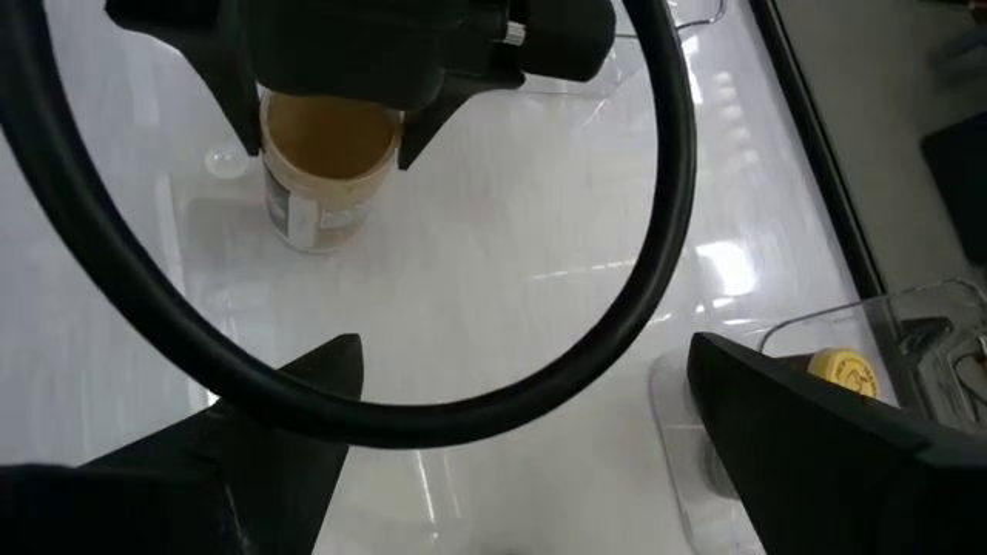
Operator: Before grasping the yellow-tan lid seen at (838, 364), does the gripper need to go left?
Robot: nope
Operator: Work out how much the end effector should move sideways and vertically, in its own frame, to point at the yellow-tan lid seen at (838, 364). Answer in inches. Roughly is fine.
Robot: 8 in to the right; 4 in down
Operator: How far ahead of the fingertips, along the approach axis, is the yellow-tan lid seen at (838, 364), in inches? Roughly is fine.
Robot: 6 in
